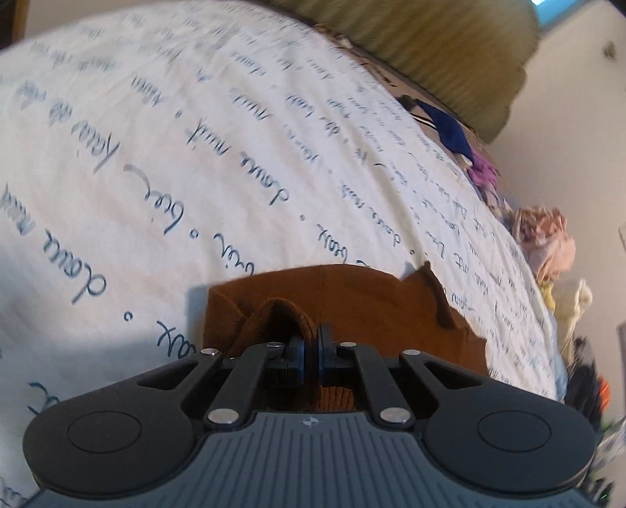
Seen from the camera, pixel column 203, row 84 lies at a depth of 20.2 cm.
The camera is separated from pixel column 210, row 188 by 18.0 cm.
The depth of pixel column 558, row 229 is 82.8 cm.
